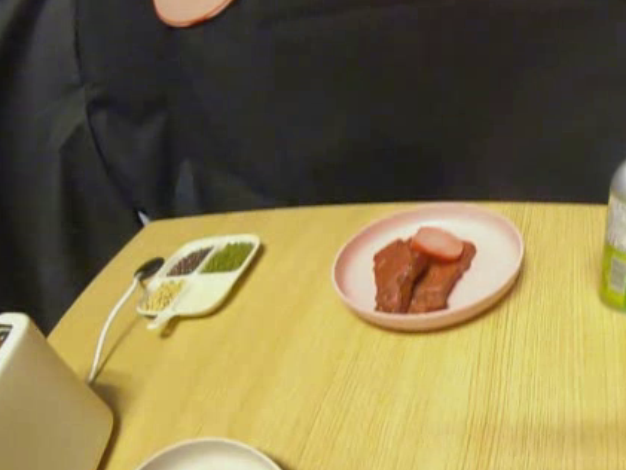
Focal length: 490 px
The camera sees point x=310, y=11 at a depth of 65.2 centimeters.
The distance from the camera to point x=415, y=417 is 35.1 centimeters.
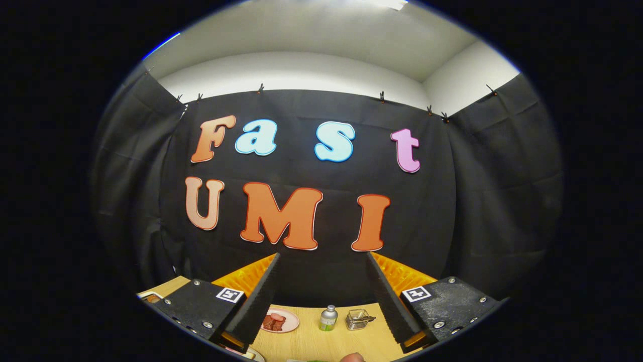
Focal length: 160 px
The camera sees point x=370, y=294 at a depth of 62.9 centimeters.
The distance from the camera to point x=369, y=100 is 83.8 centimeters.
